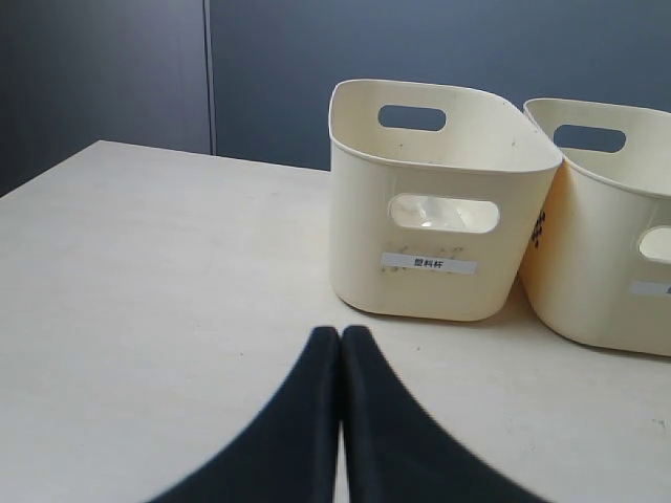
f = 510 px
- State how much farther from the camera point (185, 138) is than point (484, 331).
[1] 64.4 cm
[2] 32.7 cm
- [1] 64.4 cm
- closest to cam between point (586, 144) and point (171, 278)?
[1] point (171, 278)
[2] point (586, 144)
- [1] point (171, 278)
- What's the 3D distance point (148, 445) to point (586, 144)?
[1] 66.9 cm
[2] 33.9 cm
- [1] 66.9 cm
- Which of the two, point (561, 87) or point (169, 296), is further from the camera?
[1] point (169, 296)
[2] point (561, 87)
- [2] point (561, 87)
